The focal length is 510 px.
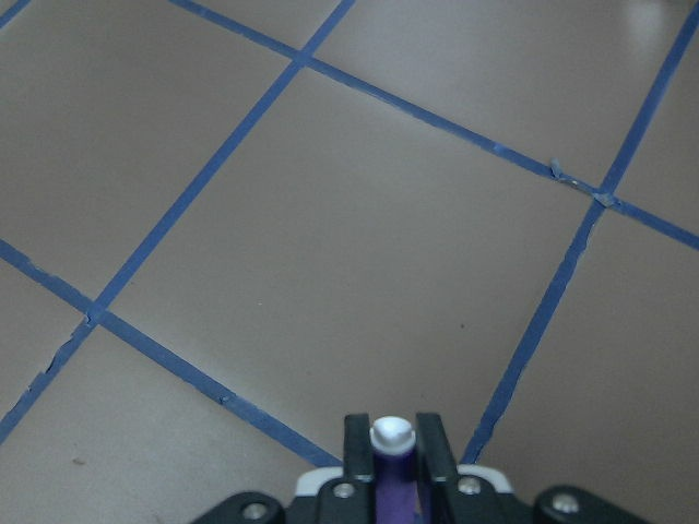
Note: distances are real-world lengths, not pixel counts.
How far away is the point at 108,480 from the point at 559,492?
0.268 m

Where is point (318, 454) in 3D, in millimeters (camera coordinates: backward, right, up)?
(-289, -19, -109)

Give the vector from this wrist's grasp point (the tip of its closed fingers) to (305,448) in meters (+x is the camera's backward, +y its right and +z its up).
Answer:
(-0.131, -0.040, -0.048)

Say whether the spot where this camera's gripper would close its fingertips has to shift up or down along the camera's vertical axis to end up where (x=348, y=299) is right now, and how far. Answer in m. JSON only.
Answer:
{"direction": "up", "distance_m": 0.035}

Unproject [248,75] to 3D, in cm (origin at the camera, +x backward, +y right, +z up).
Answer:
(-39.1, -8.0, 14.6)

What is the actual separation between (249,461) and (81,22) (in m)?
0.376

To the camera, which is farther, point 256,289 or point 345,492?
point 256,289

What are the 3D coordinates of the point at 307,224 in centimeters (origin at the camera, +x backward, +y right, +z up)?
(-34.3, -3.1, 2.7)

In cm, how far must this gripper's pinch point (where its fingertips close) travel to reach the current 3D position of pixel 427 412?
14.3

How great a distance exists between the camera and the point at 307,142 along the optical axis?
36.7 cm

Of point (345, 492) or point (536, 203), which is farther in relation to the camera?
point (536, 203)

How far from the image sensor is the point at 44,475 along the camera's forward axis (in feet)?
0.951

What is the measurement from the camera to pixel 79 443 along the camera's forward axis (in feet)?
0.970

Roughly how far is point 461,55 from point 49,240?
0.329 m

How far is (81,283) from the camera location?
1.091 feet

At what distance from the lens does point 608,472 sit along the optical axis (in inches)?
11.10

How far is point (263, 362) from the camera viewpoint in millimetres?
310

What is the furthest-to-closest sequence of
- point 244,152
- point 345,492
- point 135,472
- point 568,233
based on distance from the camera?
point 244,152, point 568,233, point 135,472, point 345,492

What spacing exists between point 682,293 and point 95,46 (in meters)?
0.466

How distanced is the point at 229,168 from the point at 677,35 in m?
0.361

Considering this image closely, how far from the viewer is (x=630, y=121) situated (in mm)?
366

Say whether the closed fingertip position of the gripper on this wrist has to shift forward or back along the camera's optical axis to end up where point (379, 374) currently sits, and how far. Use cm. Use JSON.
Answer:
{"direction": "forward", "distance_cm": 14.5}

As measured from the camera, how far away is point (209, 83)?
390mm

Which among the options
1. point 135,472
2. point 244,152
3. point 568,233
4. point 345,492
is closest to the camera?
point 345,492

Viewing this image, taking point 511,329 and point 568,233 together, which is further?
point 568,233

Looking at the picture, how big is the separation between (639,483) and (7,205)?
0.440m

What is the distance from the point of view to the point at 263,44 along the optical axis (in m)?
0.403
